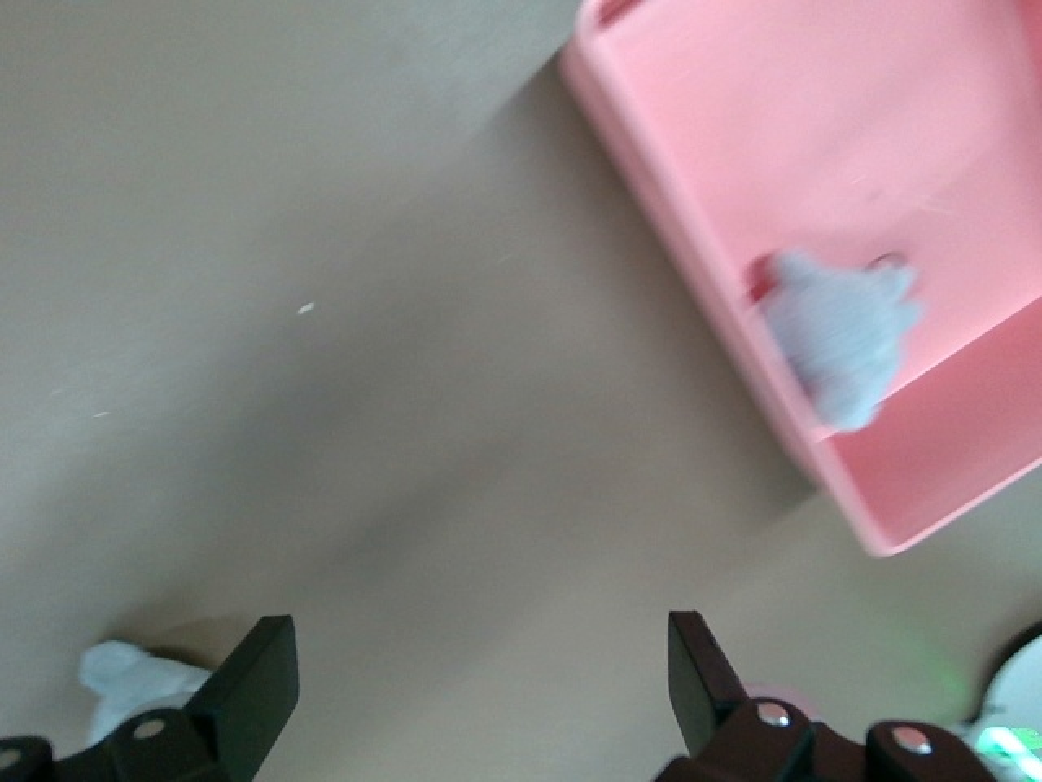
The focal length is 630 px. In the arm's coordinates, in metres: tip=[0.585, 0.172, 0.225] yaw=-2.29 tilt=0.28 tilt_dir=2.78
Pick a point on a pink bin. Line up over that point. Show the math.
Pink bin: pixel (766, 147)
Spot straight below the gripper: (462, 354)
Error right in the image ≈ 0.174 m
Error up in the image ≈ 0.112 m
Image right, in the arm's axes = (cos(yaw), sin(yaw)) = (cos(-2.29), sin(-2.29)) = (-0.659, -0.752)
Image up, in the arm's axes = (-sin(yaw), cos(yaw)) = (0.752, -0.659)
Move = error right × image right + error up × image up = 0.174 × (-0.659, -0.752) + 0.112 × (0.752, -0.659) = (-0.030, -0.205) m
Target = tip + move = (0.585, 0.172) + (-0.030, -0.205) = (0.555, -0.033) m
Distance to move = √((-0.030)² + (-0.205)²) = 0.207 m
Already lined up (within 0.02 m)? 0.207 ≥ 0.02, so no
